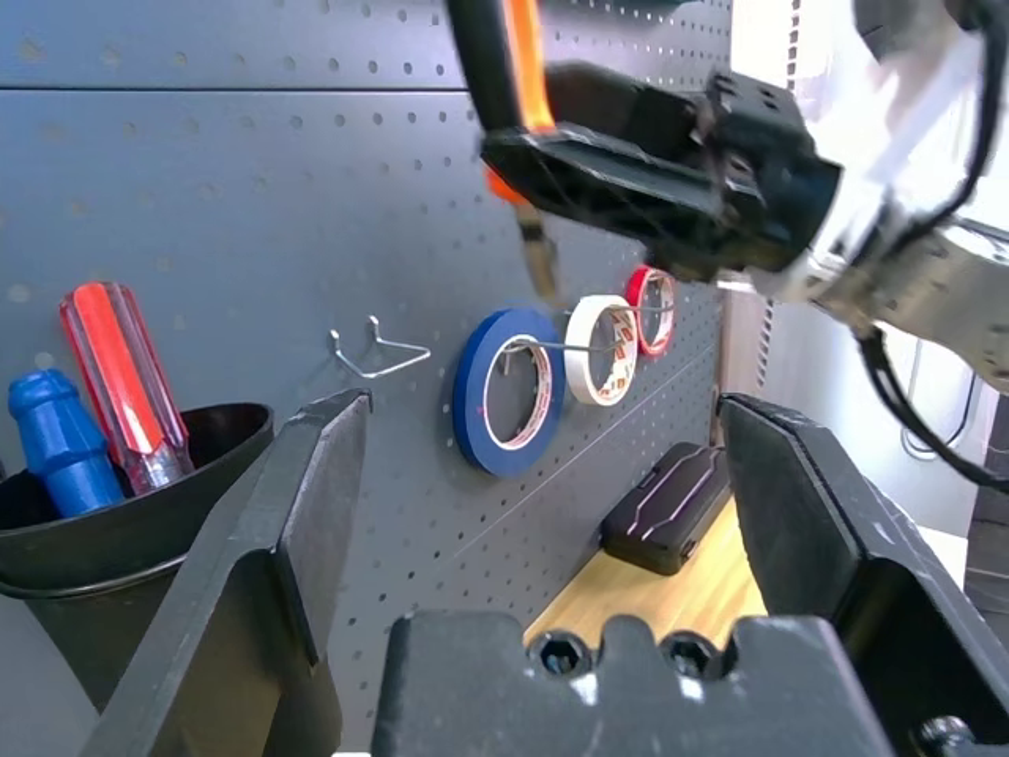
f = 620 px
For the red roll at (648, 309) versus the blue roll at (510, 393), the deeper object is the red roll.
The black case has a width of 0.081 m.
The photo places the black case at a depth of 0.614 m.
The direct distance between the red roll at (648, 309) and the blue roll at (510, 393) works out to 0.224 m.
